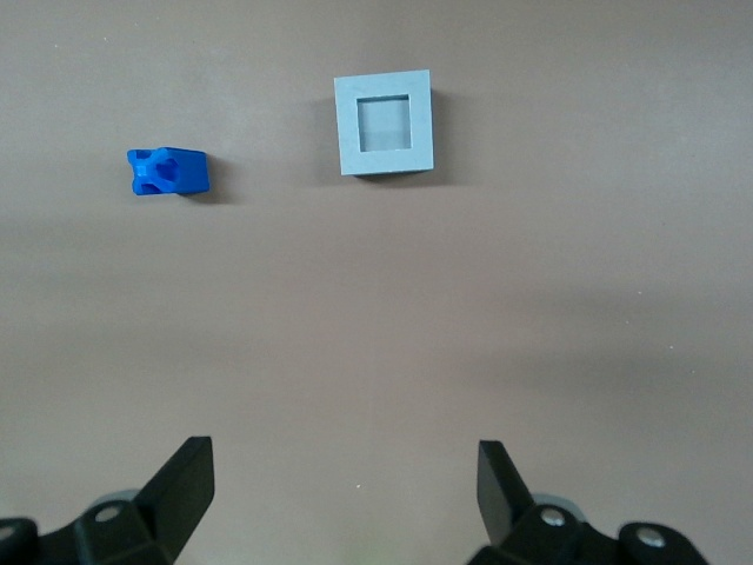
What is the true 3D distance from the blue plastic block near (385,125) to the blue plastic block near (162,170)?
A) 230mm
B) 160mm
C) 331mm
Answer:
A
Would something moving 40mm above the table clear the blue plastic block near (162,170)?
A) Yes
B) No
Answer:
B
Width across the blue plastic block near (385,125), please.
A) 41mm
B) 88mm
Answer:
B
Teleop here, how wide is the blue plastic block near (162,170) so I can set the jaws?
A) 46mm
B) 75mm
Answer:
A
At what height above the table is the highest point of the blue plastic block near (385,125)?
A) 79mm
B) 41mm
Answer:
A
